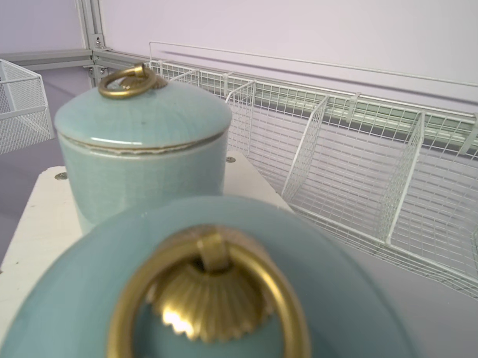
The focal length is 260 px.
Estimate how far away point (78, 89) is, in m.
0.632
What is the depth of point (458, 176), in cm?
32.8
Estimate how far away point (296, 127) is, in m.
0.413
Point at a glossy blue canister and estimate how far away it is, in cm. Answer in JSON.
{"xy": [143, 132], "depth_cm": 9.6}
